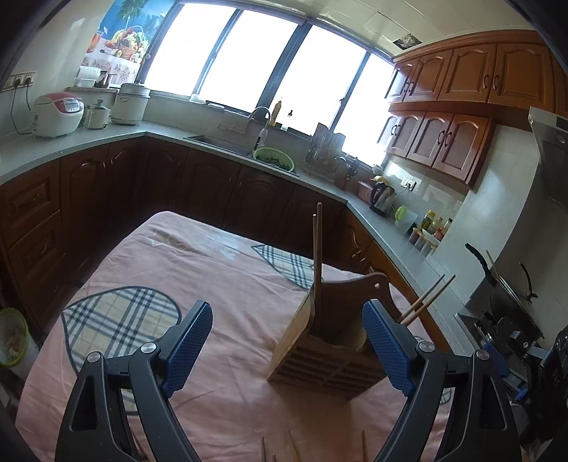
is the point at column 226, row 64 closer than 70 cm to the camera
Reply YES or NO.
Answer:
NO
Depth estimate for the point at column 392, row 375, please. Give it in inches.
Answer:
approximately 2.9 in
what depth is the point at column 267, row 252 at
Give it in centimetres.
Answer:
approximately 52.5 cm
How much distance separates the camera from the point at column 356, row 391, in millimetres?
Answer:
approximately 235 mm
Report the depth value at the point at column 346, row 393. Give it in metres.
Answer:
approximately 0.241 m
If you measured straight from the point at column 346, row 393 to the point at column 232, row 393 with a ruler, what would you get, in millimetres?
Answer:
approximately 152 mm
